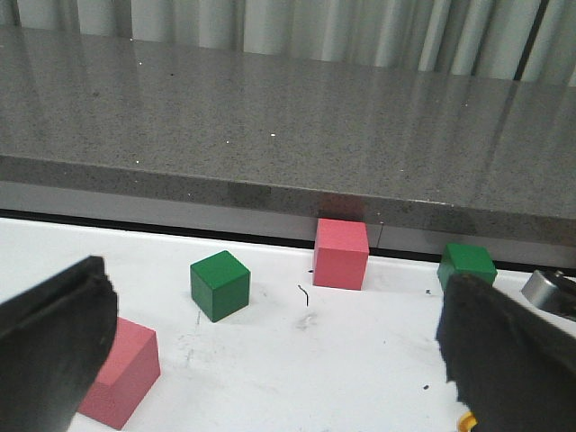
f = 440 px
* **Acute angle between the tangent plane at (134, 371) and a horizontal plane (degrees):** 89
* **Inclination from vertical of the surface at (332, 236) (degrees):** 90
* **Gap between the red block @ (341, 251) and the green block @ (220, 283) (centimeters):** 8
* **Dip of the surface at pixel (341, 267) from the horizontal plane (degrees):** 89
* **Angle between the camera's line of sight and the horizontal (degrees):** 34
